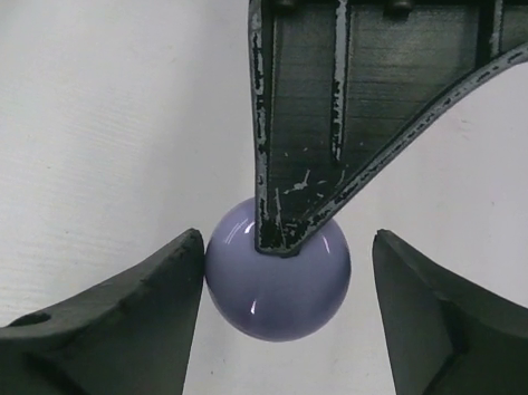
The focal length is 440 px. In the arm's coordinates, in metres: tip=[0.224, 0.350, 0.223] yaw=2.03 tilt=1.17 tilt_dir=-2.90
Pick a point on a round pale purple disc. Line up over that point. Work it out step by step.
Round pale purple disc: pixel (278, 299)
Spot straight below the gripper: (290, 239)
Offset right in the picture ≈ -0.007 m
Offset up in the picture ≈ -0.020 m
Picture right, in the arm's axes = (cos(yaw), sin(yaw)) = (cos(2.03), sin(2.03)) = (-0.443, 0.896)
Picture up, in the arm's axes = (-sin(yaw), cos(yaw)) = (-0.896, -0.443)
Move = offset right × picture right + offset up × picture up = -0.007 × (-0.443, 0.896) + (-0.020) × (-0.896, -0.443) = (0.021, 0.003) m
Goal = tip + move = (0.224, 0.350) + (0.021, 0.003) = (0.245, 0.353) m
Length of the move = √(0.021² + 0.003²) = 0.021 m
Already lined up (within 0.02 m)? 0.021 ≥ 0.02, so no
